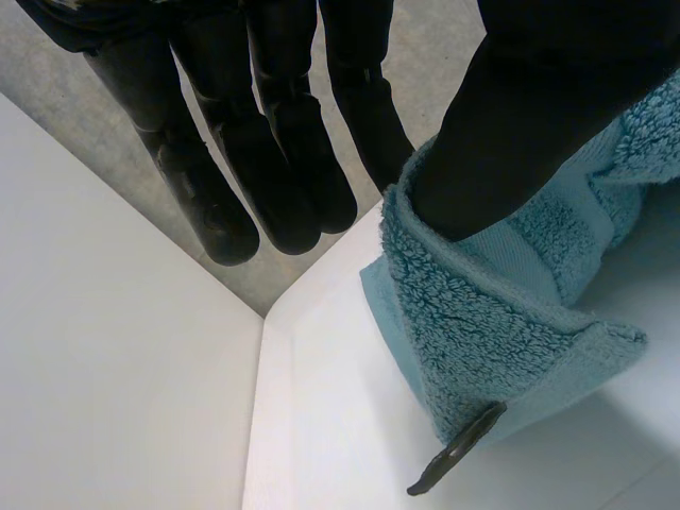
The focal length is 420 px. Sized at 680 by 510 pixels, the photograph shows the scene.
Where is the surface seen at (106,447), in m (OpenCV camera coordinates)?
(-0.165, 0.133, 0.290)

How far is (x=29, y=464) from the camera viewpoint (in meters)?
0.246

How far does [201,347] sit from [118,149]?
1.101 ft

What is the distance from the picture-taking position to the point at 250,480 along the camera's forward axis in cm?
35.4

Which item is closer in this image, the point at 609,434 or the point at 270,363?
the point at 609,434

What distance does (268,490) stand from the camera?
32.4 cm

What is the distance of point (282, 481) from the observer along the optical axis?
319 millimetres

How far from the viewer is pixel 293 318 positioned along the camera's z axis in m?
0.566

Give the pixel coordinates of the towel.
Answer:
[499,330]

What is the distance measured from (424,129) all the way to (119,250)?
0.461 m

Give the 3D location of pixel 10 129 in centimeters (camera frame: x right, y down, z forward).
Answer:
(-41.8, -16.4, 52.3)

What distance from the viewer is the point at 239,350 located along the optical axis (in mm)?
539

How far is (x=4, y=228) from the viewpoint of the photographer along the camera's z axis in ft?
1.251

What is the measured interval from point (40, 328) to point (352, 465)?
10.37 inches

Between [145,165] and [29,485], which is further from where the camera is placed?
[145,165]

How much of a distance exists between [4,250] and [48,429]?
0.181m

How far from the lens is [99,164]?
1.995ft
